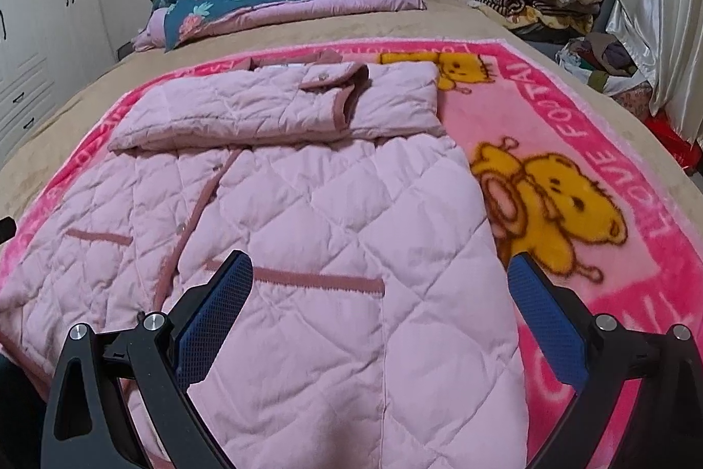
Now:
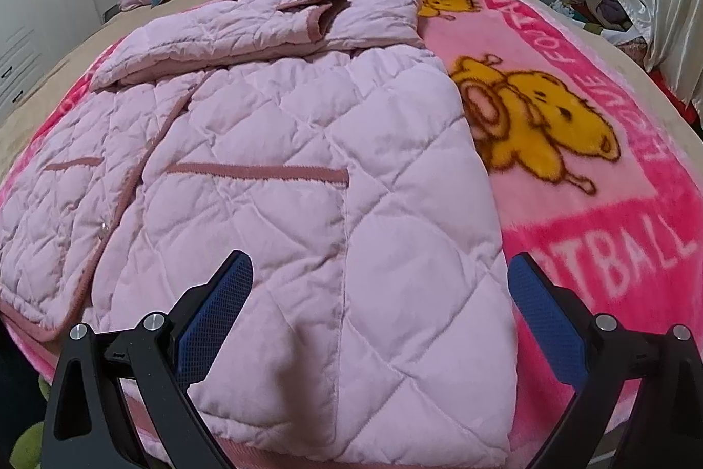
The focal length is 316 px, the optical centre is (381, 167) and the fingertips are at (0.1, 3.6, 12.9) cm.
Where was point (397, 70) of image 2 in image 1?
[423, 167]
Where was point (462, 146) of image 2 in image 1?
[485, 254]
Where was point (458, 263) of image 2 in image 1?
[482, 364]
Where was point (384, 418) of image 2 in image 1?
out of view
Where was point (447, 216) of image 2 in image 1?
[472, 321]
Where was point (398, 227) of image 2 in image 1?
[430, 334]
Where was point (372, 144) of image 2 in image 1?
[406, 257]
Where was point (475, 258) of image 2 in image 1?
[495, 357]
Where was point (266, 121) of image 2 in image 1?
[301, 223]
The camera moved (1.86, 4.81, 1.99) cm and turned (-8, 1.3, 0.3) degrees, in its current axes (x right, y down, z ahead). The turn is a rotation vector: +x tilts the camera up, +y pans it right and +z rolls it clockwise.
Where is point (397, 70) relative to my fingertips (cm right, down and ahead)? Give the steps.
In image 1: (423, 167)
Lens distortion: too large to triangulate
Depth ≈ 28.6 cm
Right of the camera ≈ 1.6 cm
Down from the camera ≈ -9.1 cm
Offset = (right, down, depth) − fingertips = (1.6, -9.1, 28.6) − (0.1, 3.6, 12.9) = (1.5, -12.7, 15.7) cm
Is that point where the fingertips would close? no
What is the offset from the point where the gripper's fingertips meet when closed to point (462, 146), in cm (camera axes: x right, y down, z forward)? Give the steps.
In image 1: (485, 254)
Lens distortion: too large to triangulate
Depth ≈ 21.3 cm
Right of the camera = (x − centre x) × depth ÷ focal length = (462 − 381) × 21.3 ÷ 316 = 5.5 cm
Down from the camera = (y − centre y) × depth ÷ focal length = (146 − 167) × 21.3 ÷ 316 = -1.4 cm
Offset = (right, down, depth) − fingertips = (5.5, -1.4, 21.3) − (0.1, 3.6, 12.9) = (5.4, -5.0, 8.4) cm
Is that point where the fingertips would close? no
